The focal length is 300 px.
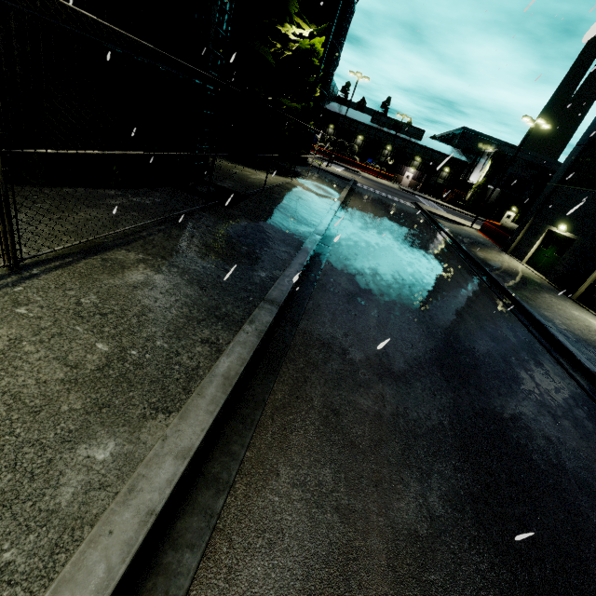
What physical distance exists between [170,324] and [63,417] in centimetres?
175

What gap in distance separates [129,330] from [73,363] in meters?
0.79

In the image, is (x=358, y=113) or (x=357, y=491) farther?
(x=358, y=113)

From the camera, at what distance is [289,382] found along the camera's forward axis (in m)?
4.02

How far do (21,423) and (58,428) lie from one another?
277 millimetres

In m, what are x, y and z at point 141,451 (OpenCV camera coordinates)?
(-1.51, 1.48, 2.87)

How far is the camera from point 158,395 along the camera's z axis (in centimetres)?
343

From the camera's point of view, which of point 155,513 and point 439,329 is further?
point 439,329

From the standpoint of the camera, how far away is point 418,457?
3656 millimetres

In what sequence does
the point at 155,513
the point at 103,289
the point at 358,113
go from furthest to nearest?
the point at 358,113 > the point at 103,289 > the point at 155,513

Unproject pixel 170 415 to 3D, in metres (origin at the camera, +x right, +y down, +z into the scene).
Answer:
(-1.40, 1.29, 3.27)

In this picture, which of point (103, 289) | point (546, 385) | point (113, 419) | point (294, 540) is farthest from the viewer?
point (546, 385)

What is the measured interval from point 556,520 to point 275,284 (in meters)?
5.01

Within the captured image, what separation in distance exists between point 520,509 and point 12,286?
670cm

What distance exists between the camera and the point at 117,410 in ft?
10.2

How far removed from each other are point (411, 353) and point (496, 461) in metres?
2.10

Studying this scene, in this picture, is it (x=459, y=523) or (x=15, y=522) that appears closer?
(x=15, y=522)

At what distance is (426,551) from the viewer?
2766 millimetres

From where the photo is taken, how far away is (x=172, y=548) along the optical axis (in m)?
2.15

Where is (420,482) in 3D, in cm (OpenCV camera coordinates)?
(138, 209, 337)

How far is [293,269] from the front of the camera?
653 cm

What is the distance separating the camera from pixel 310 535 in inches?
101

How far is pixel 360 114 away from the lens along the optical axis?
2566 inches
